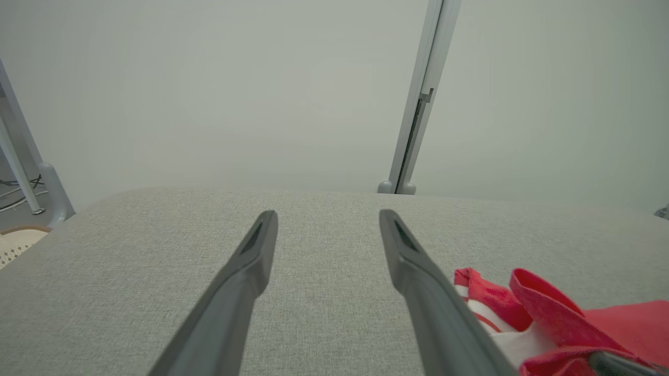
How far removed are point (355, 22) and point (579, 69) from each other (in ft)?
1.95

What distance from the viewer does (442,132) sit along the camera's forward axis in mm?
707

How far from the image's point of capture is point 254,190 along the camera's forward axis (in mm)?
410

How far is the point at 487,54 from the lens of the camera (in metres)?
0.61

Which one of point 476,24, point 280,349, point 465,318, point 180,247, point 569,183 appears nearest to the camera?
point 465,318

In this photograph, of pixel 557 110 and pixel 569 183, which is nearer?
pixel 557 110

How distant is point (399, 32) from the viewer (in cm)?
58.0

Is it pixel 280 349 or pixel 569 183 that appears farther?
pixel 569 183

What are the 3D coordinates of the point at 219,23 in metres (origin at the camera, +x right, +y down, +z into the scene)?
(-0.255, -0.390, 0.550)

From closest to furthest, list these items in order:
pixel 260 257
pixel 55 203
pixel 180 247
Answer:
1. pixel 260 257
2. pixel 180 247
3. pixel 55 203

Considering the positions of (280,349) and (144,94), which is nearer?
(280,349)

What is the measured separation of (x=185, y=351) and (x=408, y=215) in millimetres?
345

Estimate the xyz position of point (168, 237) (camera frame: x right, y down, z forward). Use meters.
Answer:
(-0.188, 0.043, 0.286)

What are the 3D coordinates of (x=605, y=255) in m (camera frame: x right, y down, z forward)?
(0.357, 0.073, 0.320)

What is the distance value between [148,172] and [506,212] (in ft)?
2.86

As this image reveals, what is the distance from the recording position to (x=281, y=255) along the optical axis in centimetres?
27.0

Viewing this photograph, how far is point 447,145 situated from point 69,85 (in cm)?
98.9

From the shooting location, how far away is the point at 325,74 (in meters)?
0.62

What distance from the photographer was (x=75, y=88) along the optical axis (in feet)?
1.94

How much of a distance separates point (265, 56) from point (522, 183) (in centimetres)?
83.8

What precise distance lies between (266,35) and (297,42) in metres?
0.07

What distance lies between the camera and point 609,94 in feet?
2.18

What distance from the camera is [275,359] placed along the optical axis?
0.591ft
